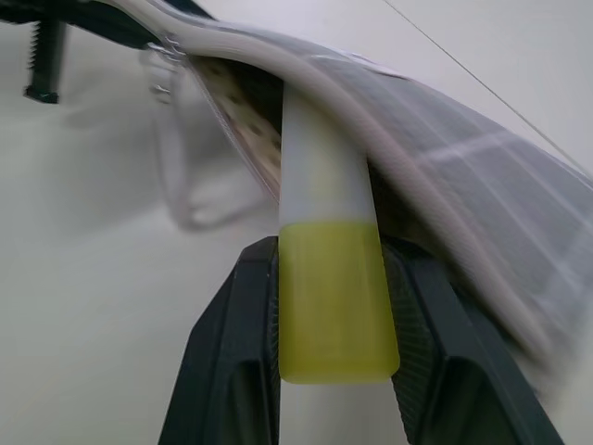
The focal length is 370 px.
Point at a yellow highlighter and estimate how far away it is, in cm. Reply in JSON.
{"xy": [334, 315], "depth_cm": 7.4}
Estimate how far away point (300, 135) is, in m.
0.095
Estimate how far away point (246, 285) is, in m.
0.072
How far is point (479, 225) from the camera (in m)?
0.075
